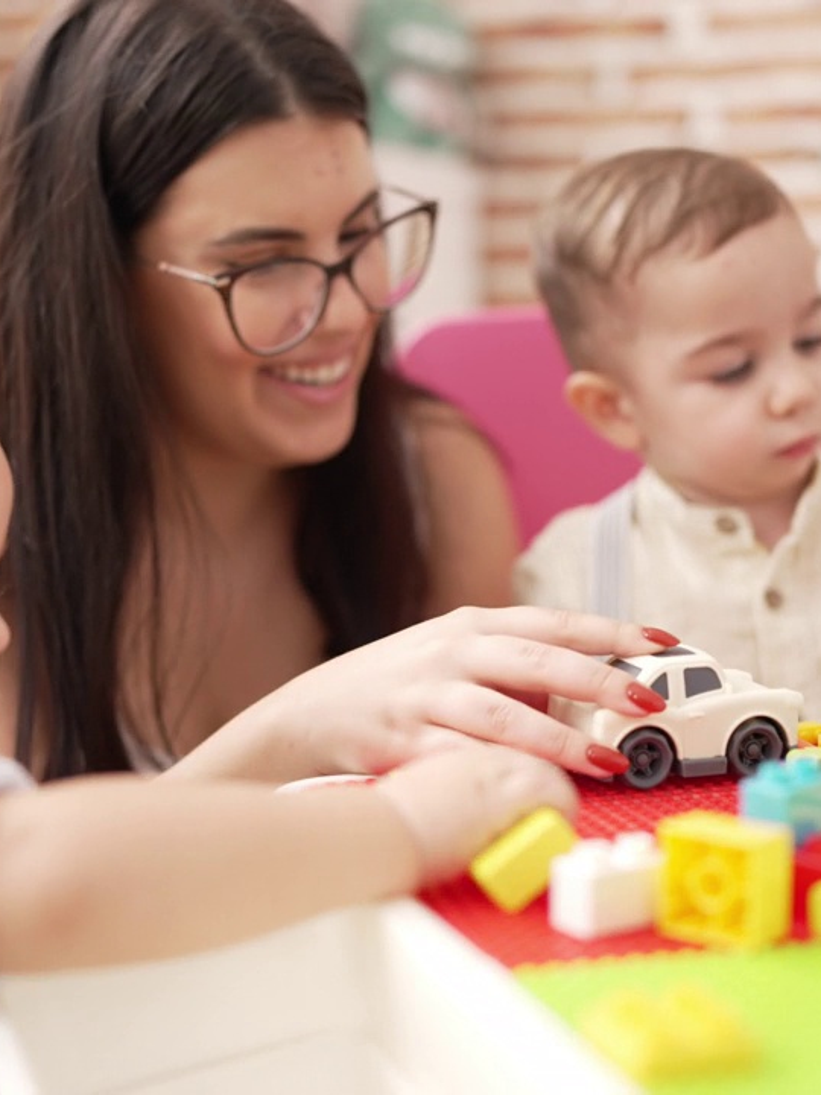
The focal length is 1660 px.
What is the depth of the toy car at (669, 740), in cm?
77.4
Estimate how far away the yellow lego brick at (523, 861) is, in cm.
59.7
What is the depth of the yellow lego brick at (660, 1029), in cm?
45.4
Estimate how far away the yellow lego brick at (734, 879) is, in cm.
55.8
